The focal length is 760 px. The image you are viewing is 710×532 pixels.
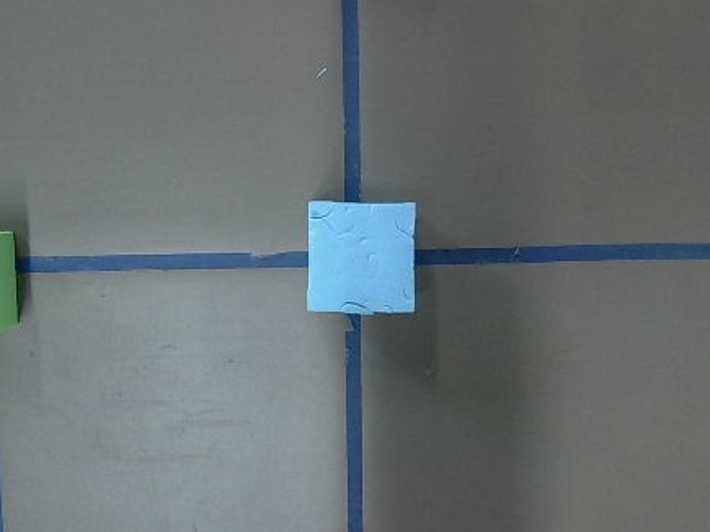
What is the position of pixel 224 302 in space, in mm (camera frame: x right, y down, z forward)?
(-82, 23, 472)

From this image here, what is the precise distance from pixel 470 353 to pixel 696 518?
17.9 cm

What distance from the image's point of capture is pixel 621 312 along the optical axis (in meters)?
0.481

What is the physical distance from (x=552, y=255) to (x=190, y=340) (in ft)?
0.759

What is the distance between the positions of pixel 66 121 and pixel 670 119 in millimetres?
366

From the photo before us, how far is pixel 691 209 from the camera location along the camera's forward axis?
0.477 meters

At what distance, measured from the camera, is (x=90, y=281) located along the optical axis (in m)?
0.468

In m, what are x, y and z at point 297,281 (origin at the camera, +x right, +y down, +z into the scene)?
(-0.036, 0.010, 0.472)

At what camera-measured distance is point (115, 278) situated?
1.538 ft

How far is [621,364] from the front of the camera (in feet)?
1.585

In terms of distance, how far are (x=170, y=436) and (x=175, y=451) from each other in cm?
1.0

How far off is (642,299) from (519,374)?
8.7 cm

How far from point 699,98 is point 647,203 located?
0.067 meters

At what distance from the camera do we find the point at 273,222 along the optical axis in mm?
469

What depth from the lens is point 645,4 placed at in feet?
1.530

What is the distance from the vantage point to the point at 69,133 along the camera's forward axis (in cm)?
46.1

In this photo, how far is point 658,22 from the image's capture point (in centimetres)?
46.7

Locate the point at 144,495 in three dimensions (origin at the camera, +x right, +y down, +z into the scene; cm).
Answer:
(-13.7, 15.0, 48.1)
